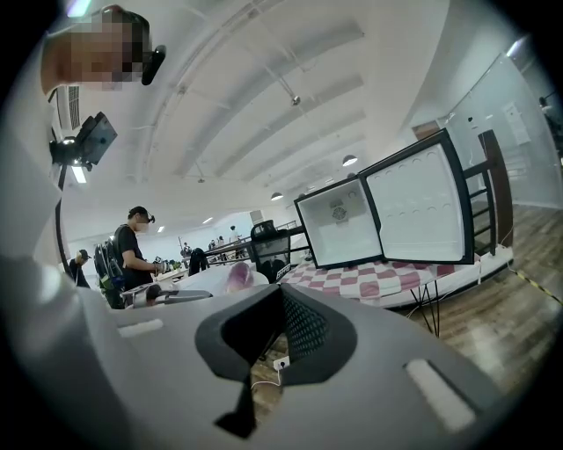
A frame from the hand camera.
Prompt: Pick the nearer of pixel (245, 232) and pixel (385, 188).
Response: pixel (385, 188)

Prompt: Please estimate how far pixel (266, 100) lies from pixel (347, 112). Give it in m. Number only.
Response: 2.50

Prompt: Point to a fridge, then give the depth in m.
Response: (338, 225), 0.93 m

